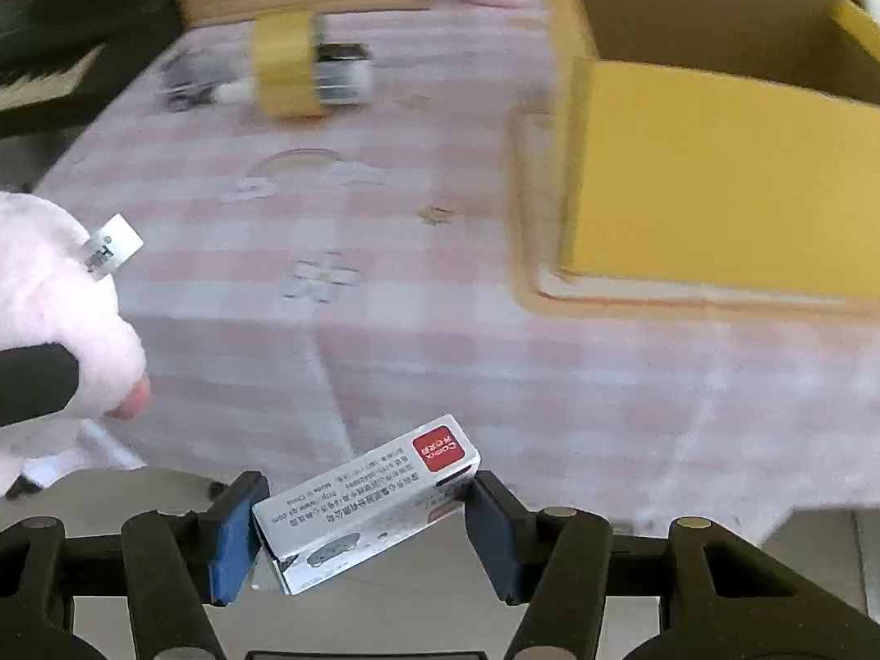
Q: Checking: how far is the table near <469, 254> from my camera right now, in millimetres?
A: Approx. 321 millimetres.
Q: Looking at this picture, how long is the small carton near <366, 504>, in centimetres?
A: Approx. 5.0 centimetres.
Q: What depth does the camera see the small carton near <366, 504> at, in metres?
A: Approx. 0.125 metres.
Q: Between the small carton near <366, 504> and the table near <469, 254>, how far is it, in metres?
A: Approx. 0.218 metres.
